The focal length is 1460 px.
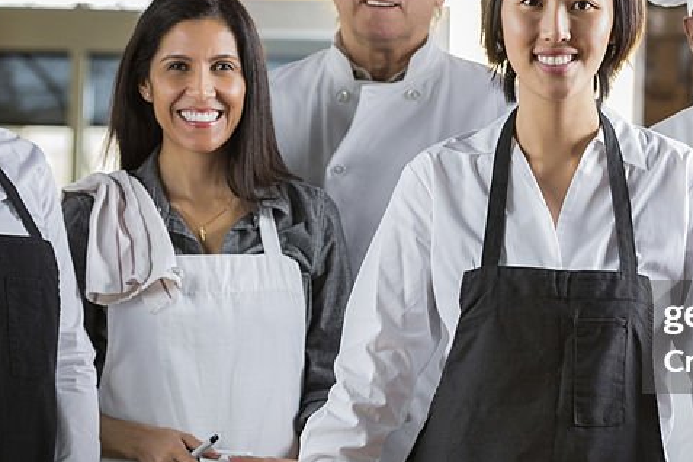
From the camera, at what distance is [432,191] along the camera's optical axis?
1729 millimetres

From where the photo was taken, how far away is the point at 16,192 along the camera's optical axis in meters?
1.97

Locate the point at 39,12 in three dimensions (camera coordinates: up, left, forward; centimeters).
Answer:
(52, 72, 350)

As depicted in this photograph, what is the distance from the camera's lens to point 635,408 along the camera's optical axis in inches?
66.2

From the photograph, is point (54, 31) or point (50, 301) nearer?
point (50, 301)

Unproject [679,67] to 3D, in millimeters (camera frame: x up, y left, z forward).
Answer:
(304, -618, 2661)

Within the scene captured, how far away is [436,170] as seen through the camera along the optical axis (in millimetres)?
1739

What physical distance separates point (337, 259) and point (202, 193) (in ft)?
0.71

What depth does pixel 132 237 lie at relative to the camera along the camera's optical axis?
6.83ft

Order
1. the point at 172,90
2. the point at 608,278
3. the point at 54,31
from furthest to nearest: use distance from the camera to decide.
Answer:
the point at 54,31, the point at 172,90, the point at 608,278

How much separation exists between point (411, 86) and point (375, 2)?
0.14 meters

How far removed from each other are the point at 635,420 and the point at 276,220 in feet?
2.16

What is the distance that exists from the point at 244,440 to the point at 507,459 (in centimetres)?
53

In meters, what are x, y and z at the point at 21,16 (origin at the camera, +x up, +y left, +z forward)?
(0.51, 0.77, 3.55)

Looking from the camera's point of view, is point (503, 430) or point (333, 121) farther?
point (333, 121)

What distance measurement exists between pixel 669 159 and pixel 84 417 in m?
0.85

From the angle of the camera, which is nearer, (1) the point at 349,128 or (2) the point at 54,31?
(1) the point at 349,128

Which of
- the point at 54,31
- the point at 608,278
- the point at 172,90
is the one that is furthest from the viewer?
the point at 54,31

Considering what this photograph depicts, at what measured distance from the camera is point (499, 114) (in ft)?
7.48

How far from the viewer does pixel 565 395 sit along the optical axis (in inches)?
66.1

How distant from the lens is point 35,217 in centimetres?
199

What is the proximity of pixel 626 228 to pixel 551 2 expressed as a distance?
280 millimetres

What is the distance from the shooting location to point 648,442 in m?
1.69
